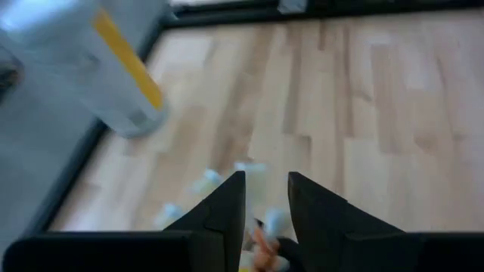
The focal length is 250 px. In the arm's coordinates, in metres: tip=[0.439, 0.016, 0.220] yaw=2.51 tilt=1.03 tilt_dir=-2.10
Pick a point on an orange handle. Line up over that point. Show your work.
Orange handle: at (262, 245)
Spot straight below the gripper: (285, 265)
Gap right in the image ~ -0.023 m
Gap up in the image ~ 0.021 m
Image right, in the arm's axes = (cos(yaw), sin(yaw)) = (cos(2.51), sin(2.51)) = (-0.807, 0.590)
Image up, in the arm's axes = (-sin(yaw), cos(yaw)) = (-0.590, -0.807)
Move = gap right * image right + gap up * image up = -0.023 * (-0.807, 0.590) + 0.021 * (-0.590, -0.807) = (0.006, -0.031) m
Target = tip + move = (0.439, 0.016) + (0.006, -0.031) = (0.445, -0.015) m
Distance to move = sqrt(0.006**2 + (-0.031)**2) = 0.032 m
Lined up before the move (within 0.02 m)? 0.032 >= 0.02, so no
